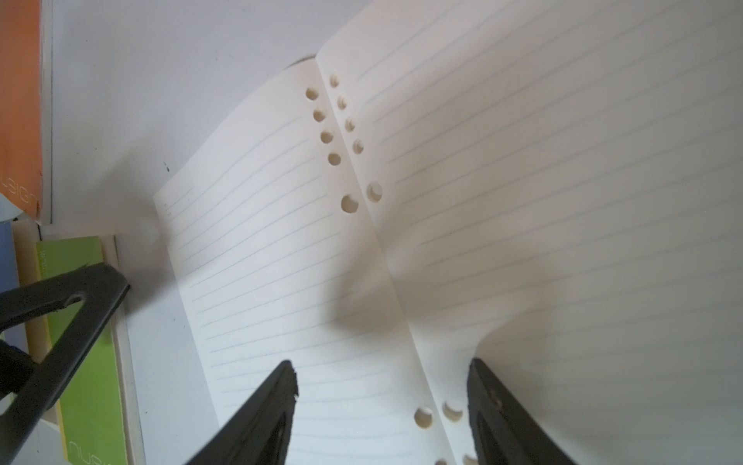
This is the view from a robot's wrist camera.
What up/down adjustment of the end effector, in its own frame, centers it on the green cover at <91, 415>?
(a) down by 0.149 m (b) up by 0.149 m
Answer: a
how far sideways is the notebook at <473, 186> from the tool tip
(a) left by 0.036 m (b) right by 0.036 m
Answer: b
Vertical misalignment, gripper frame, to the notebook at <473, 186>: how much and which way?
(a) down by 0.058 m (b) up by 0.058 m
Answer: b
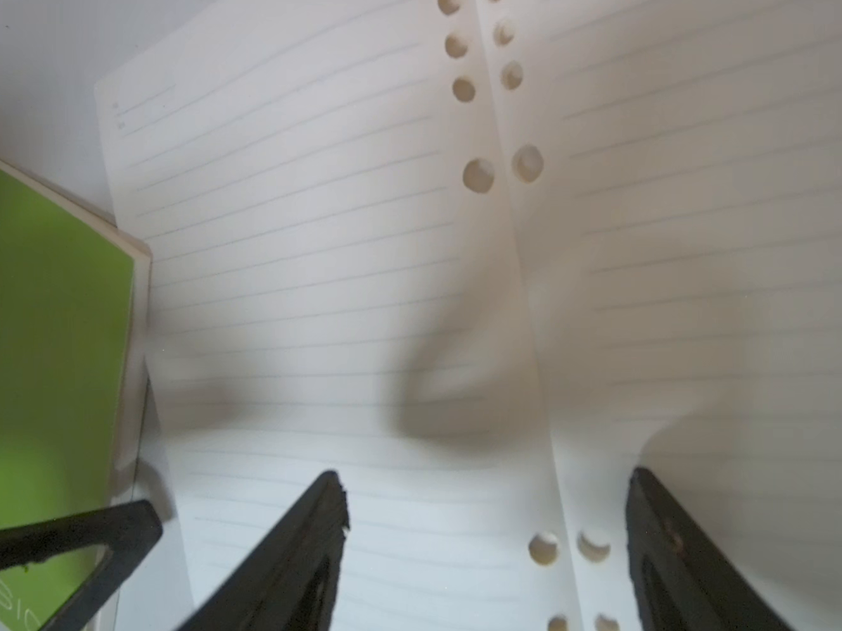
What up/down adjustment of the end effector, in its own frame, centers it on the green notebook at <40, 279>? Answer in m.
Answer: Up by 0.005 m.
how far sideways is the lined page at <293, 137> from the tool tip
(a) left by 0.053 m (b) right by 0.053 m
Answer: a
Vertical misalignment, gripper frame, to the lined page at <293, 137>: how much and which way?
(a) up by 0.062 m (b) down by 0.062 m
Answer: a
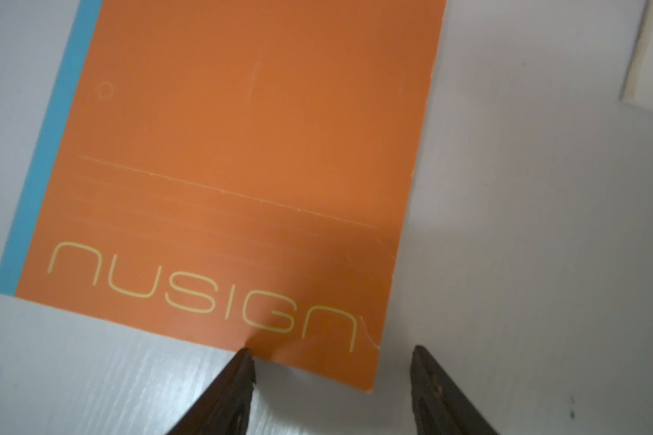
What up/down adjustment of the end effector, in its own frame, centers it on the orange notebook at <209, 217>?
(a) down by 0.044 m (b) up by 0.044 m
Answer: b
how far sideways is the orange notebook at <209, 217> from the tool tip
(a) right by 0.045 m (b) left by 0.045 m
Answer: b
